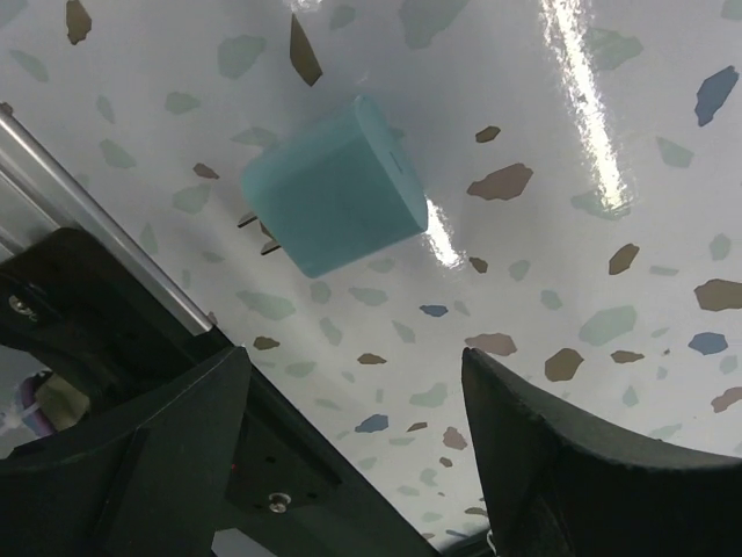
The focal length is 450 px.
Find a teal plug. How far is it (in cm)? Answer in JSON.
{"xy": [336, 186], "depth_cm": 12.6}
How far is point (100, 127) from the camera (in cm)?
14.9
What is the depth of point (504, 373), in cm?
11.7
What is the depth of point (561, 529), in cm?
7.3
